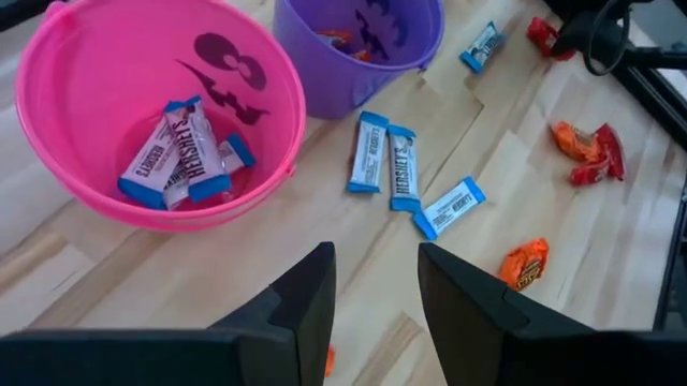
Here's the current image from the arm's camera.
To line up with the pink bucket located at (125, 55), should the gripper head left or head right?
A. right
B. left
B
To place the purple basket located at (394, 27) at the orange wrapper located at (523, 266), which direction across the image would it travel, left or right?
A. left
B. right
B
If the orange wrapper stays put, does the pink bucket located at (125, 55) need a nudge closer to the camera or farther from the camera to meet it?
A. farther
B. closer
A
What is the depth of the purple basket located at (394, 27) relative to the pink bucket located at (125, 55), as seen from the camera: closer or farther?
A. farther
B. closer
A
For the gripper to avoid the purple basket located at (394, 27), is the correct image-space direction down or up?
A. up
B. down
B
Vertical direction only, in the image: which way is the purple basket located at (394, 27) from the orange wrapper, up or down?
A. down
B. up
B
